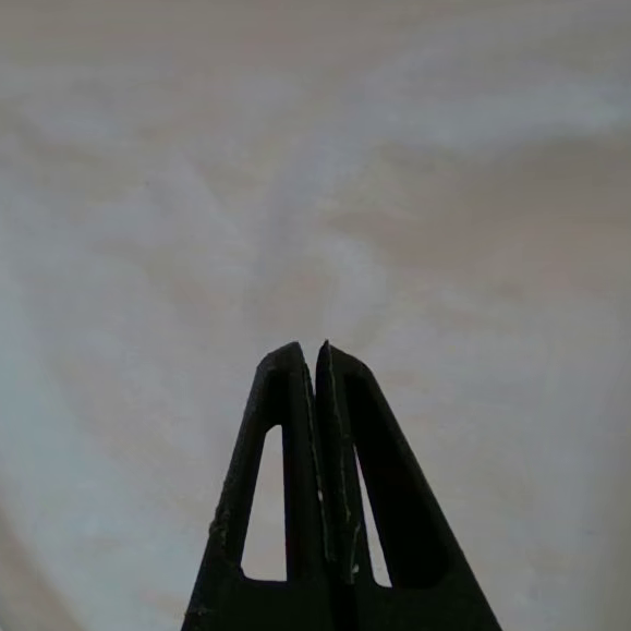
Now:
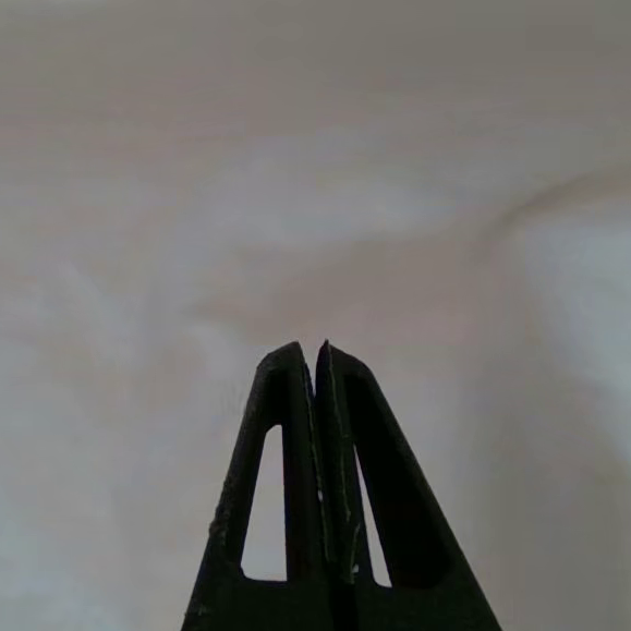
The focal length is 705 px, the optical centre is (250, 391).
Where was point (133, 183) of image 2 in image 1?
[268, 76]
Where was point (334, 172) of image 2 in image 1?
[514, 68]
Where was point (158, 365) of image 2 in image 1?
[278, 286]
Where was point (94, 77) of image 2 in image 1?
out of view
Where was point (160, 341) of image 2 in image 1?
[283, 259]
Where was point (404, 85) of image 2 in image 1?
out of view
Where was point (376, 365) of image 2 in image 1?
[540, 294]
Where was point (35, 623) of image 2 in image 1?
[114, 566]
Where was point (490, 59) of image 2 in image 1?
out of view
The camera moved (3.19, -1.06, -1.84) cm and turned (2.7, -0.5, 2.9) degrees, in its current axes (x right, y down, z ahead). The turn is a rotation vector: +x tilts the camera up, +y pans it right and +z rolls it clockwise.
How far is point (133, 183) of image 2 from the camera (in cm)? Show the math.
In image 1: (268, 76)
Lens distortion: small
Corrected for the turn = (268, 76) rotated by (-2.7, 0.5, -2.9) degrees = (259, 114)
Shift in x = 259 - 133 = 126 px
Pixels from centre = 259 - 250 = 9 px
Depth = (focal length * move right - pixels from centre * move ahead) / shift = (705 * 3.19 - 9 * (-1.84)) / 126 = (2248.95 - (-16.56)) / 126 = 2265.51 / 126 = 18.0 cm
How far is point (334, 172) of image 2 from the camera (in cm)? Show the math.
In image 1: (514, 68)
Lens distortion: small
Corrected for the turn = (514, 68) rotated by (-2.7, 0.5, -2.9) degrees = (500, 94)
Shift in x = 500 - 334 = 166 px
Pixels from centre = 500 - 250 = 250 px
Depth = (focal length * move right - pixels from centre * move ahead) / shift = (705 * 3.19 - 250 * (-1.84)) / 166 = (2248.95 - (-460)) / 166 = 2708.95 / 166 = 16.3 cm
